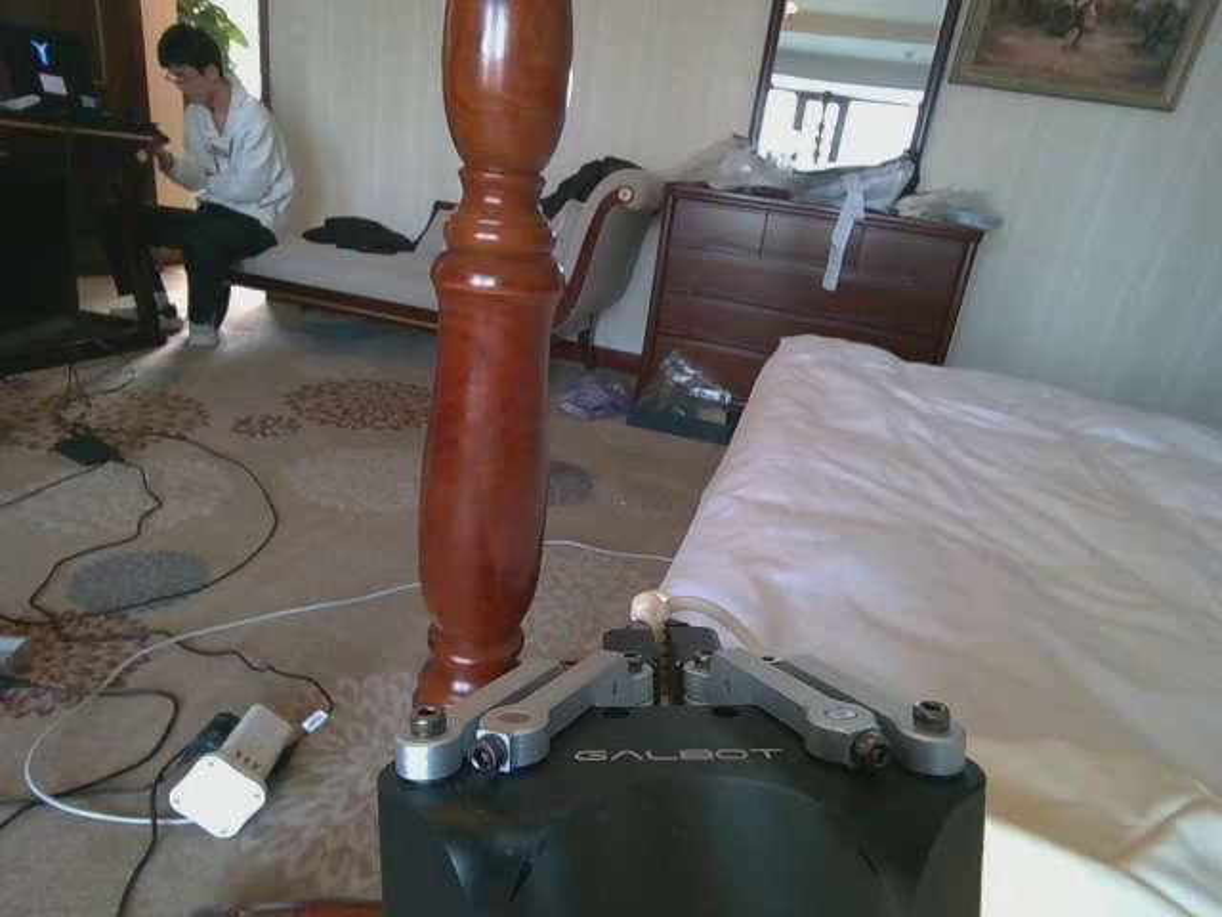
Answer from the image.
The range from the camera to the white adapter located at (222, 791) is 38.9 in.
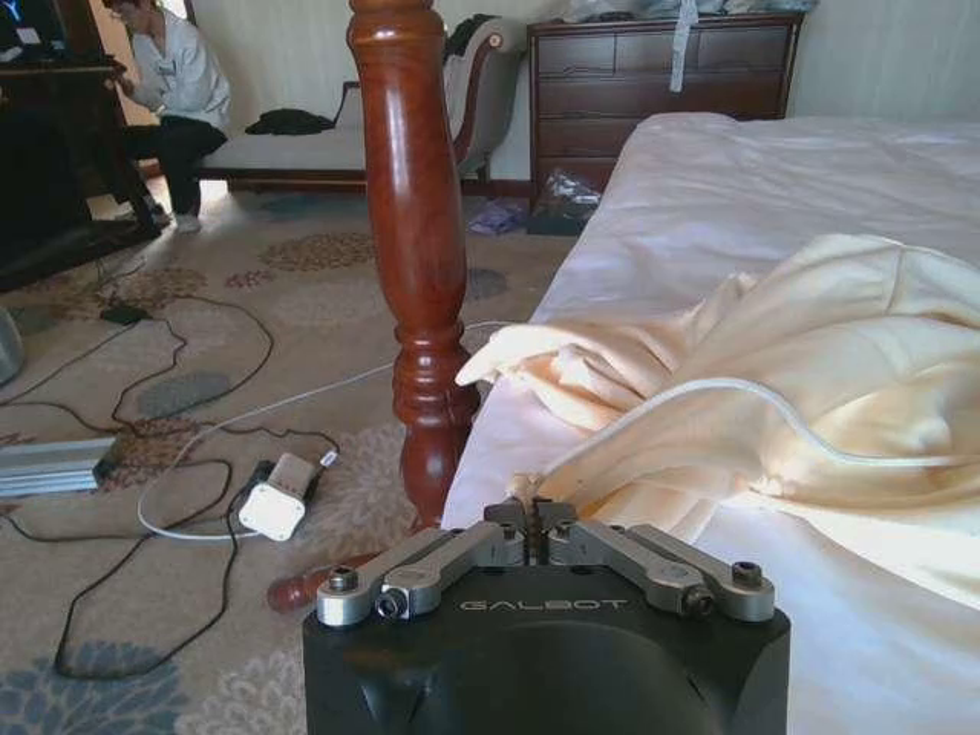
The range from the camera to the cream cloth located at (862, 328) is 10.6 in.
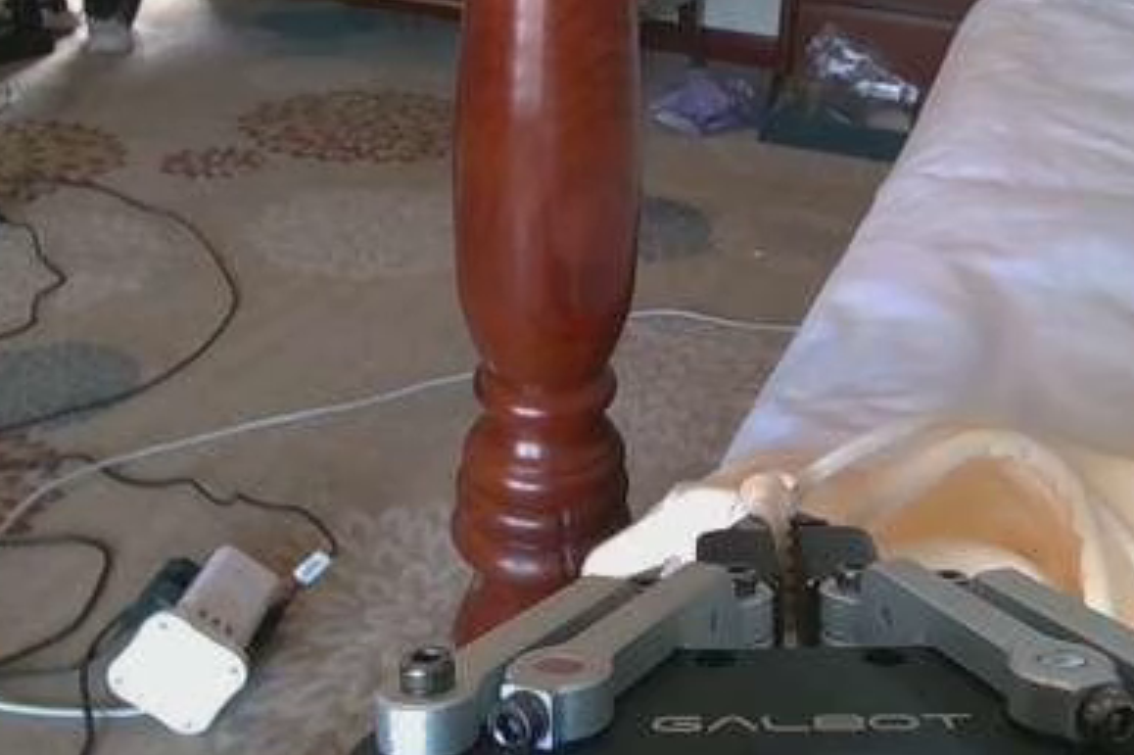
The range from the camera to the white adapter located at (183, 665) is 40.7 in.
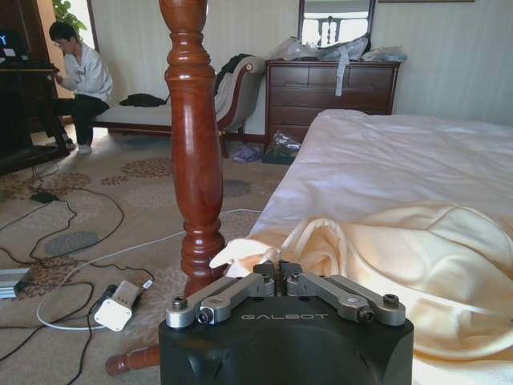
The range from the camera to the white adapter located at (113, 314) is 41.2 in.
